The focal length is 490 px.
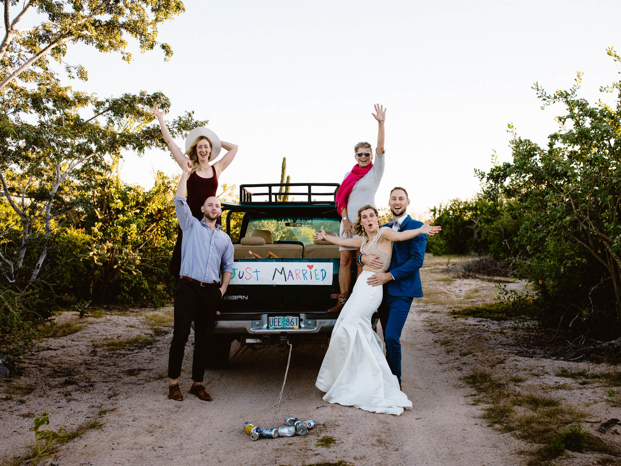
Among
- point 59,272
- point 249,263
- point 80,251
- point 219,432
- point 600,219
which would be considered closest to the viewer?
point 219,432

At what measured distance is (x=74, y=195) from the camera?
23.6 feet

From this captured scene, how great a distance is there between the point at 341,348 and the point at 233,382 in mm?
1633

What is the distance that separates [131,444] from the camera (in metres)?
4.00

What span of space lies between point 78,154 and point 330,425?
202 inches

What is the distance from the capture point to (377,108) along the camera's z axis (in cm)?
556

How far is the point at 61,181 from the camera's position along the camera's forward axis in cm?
692

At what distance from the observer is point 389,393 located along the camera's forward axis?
16.2ft

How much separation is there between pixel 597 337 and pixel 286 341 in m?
4.58

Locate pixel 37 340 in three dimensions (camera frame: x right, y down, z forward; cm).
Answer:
(-408, 161, 735)

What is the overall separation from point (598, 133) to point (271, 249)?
428cm

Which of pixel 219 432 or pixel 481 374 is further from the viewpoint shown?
pixel 481 374

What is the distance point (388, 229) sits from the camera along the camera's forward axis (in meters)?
5.21

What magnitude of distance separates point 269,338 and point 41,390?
2.58m

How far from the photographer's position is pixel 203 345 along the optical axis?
209 inches

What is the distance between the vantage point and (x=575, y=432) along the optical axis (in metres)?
3.84

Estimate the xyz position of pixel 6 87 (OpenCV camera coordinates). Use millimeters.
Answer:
(-5028, -2406, 8109)

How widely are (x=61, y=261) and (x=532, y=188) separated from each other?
703 cm

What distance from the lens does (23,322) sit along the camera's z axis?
551 centimetres

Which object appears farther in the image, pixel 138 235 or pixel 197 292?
pixel 138 235

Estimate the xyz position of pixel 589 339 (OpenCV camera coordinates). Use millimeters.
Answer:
(3810, 1451, 6815)

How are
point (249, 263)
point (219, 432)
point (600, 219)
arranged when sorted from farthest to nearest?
point (600, 219)
point (249, 263)
point (219, 432)

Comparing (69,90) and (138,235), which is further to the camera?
(138,235)
